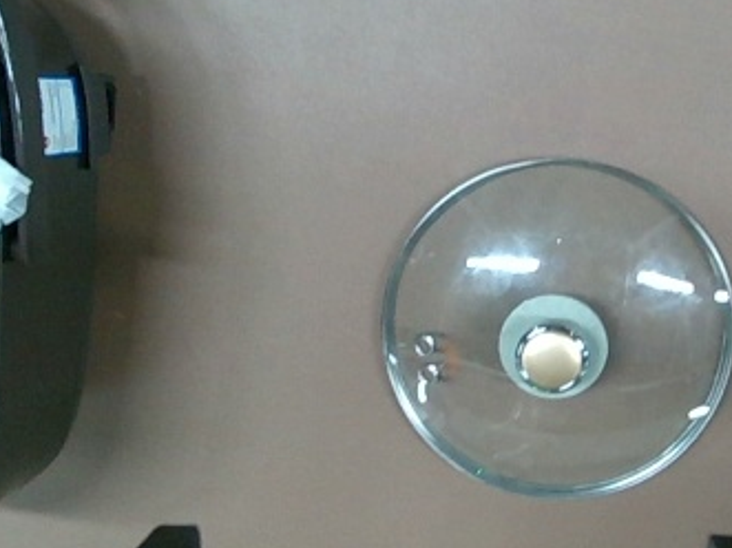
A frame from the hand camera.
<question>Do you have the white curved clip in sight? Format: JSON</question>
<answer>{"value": false}</answer>
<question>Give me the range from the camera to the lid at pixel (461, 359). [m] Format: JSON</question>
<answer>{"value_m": 0.60}</answer>
